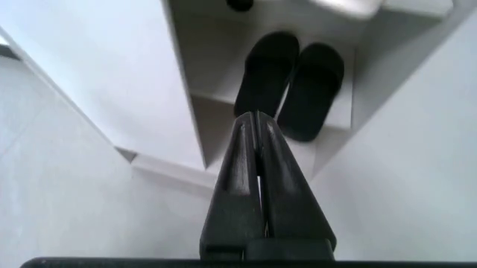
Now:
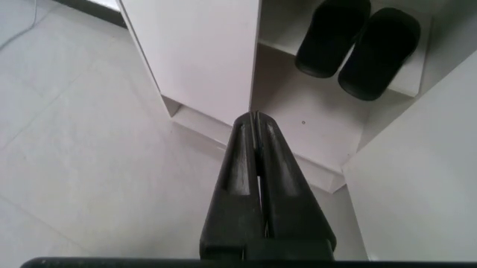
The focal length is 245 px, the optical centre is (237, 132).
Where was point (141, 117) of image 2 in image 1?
[99, 166]
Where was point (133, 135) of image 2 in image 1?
[93, 188]
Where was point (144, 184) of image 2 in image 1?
[110, 239]
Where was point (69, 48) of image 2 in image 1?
[9, 102]
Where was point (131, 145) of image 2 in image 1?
[91, 199]
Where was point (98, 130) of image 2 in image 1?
[52, 189]
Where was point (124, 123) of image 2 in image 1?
[80, 176]
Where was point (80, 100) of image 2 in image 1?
[28, 159]
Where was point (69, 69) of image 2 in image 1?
[12, 126]
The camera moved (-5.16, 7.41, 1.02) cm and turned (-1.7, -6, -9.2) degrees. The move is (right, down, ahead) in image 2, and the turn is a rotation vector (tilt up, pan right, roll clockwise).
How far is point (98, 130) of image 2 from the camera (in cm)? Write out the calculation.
Match in image 1: (52, 189)
Lens distortion: small
Corrected for the turn = (52, 189) rotated by (1.7, 6, 9.2) degrees = (85, 152)
Parallax in y = 152 - 130 = 22 px
Pixels from centre = 152 - 132 = 20 px
Depth = (focal length * move down - pixels from centre * move ahead) / parallax = (245 * 7.41 - 20 * 1.02) / 22 = (1815.45 - 20.4) / 22 = 1795.05 / 22 = 81.6 cm
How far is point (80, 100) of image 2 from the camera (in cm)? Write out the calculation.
Match in image 1: (28, 159)
Lens distortion: small
Corrected for the turn = (28, 159) rotated by (1.7, 6, 9.2) degrees = (68, 121)
Parallax in y = 121 - 100 = 21 px
Pixels from centre = 121 - 132 = -11 px
Depth = (focal length * move down - pixels from centre * move ahead) / parallax = (245 * 7.41 - (-11) * 1.02) / 21 = (1815.45 - (-11.22)) / 21 = 1826.67 / 21 = 87.0 cm
